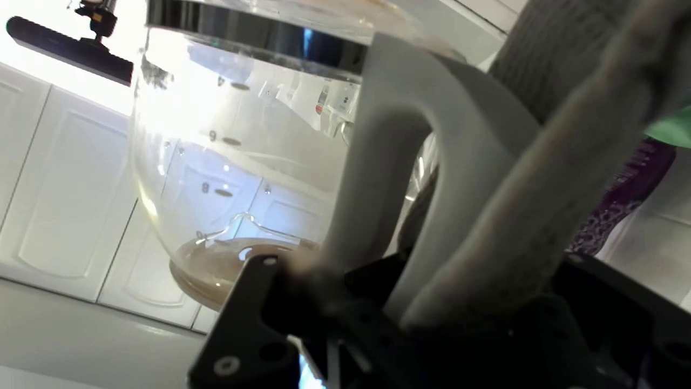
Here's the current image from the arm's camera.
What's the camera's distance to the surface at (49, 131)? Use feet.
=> Approximately 4.8 ft.
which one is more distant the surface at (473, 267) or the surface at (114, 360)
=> The surface at (114, 360) is further.
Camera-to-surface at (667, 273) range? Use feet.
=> The depth is 1.5 ft.
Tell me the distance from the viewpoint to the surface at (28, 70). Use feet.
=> Somewhere near 4.5 ft.
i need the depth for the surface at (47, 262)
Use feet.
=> 5.4 ft, roughly.
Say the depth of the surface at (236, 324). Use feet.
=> Around 0.3 ft.
